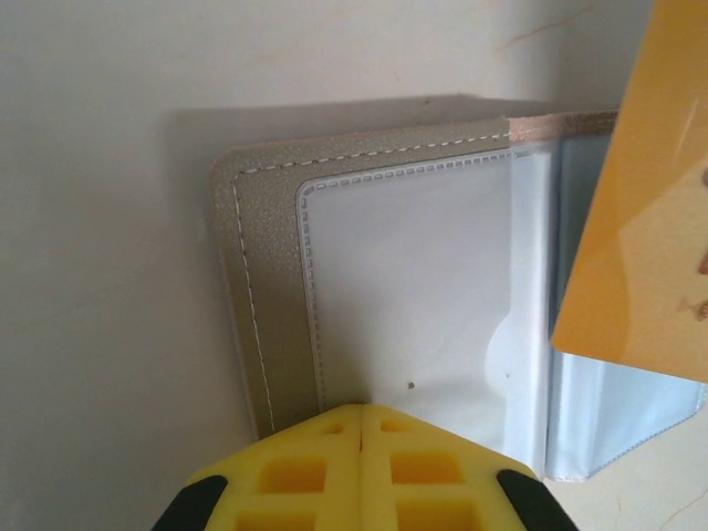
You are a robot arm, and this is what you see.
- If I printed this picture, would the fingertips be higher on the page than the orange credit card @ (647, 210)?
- no
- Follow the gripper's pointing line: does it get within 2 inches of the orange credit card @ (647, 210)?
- no
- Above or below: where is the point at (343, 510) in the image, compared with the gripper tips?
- below
